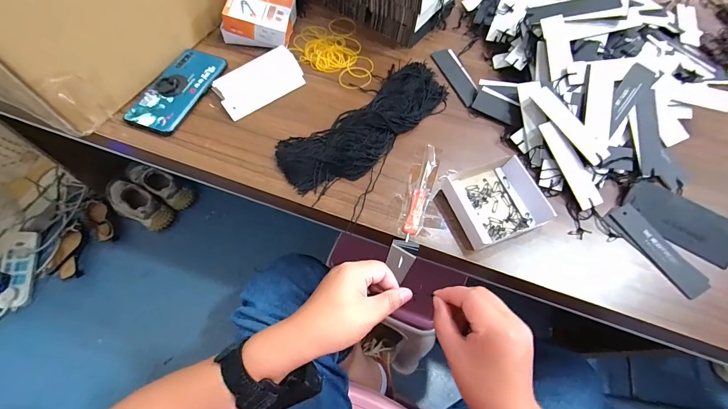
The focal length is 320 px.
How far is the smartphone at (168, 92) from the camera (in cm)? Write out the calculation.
Edges: (209, 54), (145, 129)
Physical size across the view ≈ 14.6 cm
Size in the image = √((209 − 145)² + (129 − 54)²) = 99 px
Distance = focal length × physical size / size in the image = 320 × 14.6 / 99 = 47.2 cm
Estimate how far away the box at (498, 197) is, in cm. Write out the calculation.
Edges: (456, 217), (537, 184)
Physical size across the view ≈ 11.2 cm
Size in the image = √((537 − 456)² + (217 − 184)²) = 87 px
Distance = focal length × physical size / size in the image = 320 × 11.2 / 87 = 41.2 cm
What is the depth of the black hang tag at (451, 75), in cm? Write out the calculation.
Edges: (435, 51), (472, 104)
Physical size across the view ≈ 10.6 cm
Size in the image = √((472 − 435)² + (104 − 51)²) = 65 px
Distance = focal length × physical size / size in the image = 320 × 10.6 / 65 = 52.2 cm
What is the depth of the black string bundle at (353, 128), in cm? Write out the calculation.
Edges: (286, 181), (441, 84)
Physical size across the view ≈ 25.9 cm
Size in the image = √((441 − 286)² + (181 − 84)²) = 183 px
Distance = focal length × physical size / size in the image = 320 × 25.9 / 183 = 45.3 cm
